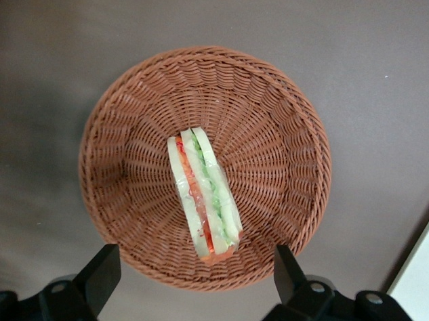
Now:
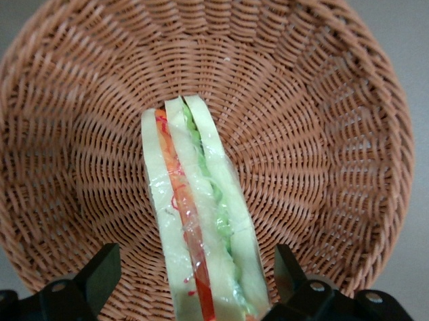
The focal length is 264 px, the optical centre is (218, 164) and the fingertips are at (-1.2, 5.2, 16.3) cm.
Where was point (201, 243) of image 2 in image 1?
[205, 212]
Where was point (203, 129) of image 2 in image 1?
[204, 149]
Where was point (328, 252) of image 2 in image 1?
[289, 218]
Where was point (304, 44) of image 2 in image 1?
[262, 92]
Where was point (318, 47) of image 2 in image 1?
[270, 94]
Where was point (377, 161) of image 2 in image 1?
[311, 160]
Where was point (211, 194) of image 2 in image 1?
[210, 187]
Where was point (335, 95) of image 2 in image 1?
[285, 120]
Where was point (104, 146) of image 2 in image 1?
[144, 160]
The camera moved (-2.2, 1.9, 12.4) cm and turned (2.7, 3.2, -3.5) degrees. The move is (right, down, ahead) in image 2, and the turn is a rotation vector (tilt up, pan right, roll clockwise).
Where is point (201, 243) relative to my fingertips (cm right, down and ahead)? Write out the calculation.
Match in image 1: (205, 212)
Lens distortion: small
Without the rotation = (205, 212) rotated by (-2.7, -3.2, 3.5) degrees = (187, 224)
Parallax in y = 224 - 243 = -19 px
Pixels from centre = 224 - 164 = 60 px
Depth = (focal length * move down - pixels from centre * move ahead) / parallax = (264 * 1.9 - 60 * 12.4) / (-19) = (501.6 - 744) / (-19) = -242.4 / (-19) = 12.8 cm
Right of the camera = (x - centre x) * depth / focal length = (201 - 218) * 12.8 / 264 = -0.8 cm
Down from the camera = (y - centre y) * depth / focal length = (243 - 164) * 12.8 / 264 = 3.8 cm
From the fingertips = (right, down, depth) - fingertips = (-0.8, 3.8, 12.8) - (-1.2, 5.2, 16.3) = (0.4, -1.4, -3.5) cm
Would closing now pinch that exact spot? no
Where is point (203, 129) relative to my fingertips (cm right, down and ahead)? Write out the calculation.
Match in image 1: (204, 149)
Lens distortion: small
Without the rotation = (204, 149) rotated by (-2.7, -3.2, 3.5) degrees = (190, 160)
Parallax in y = 160 - 129 = 31 px
Pixels from centre = 160 - 164 = -4 px
Depth = (focal length * move down - pixels from centre * move ahead) / parallax = (264 * 1.9 - (-4) * 12.4) / 31 = (501.6 - (-49.6)) / 31 = 551.2 / 31 = 17.8 cm
Right of the camera = (x - centre x) * depth / focal length = (203 - 218) * 17.8 / 264 = -1.0 cm
Down from the camera = (y - centre y) * depth / focal length = (129 - 164) * 17.8 / 264 = -2.4 cm
From the fingertips = (right, down, depth) - fingertips = (-1.0, -2.4, 17.8) - (-1.2, 5.2, 16.3) = (0.2, -7.6, 1.5) cm
Would closing now pinch that exact spot? no
